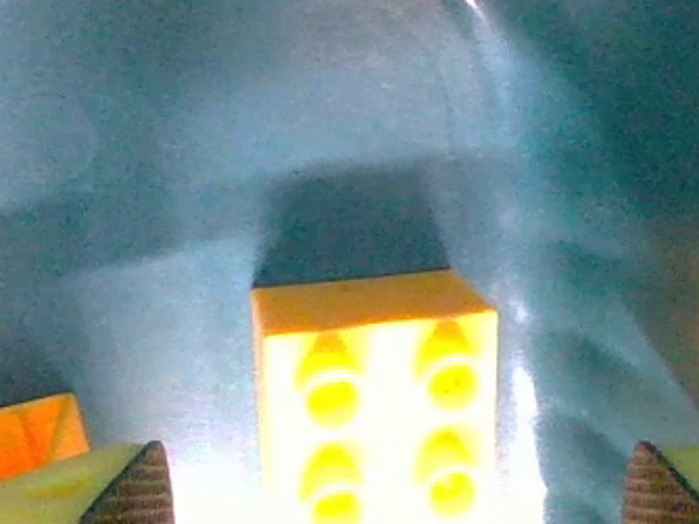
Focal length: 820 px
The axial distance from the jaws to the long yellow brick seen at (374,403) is 1.4 cm.
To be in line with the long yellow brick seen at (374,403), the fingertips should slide 0.3 cm left.
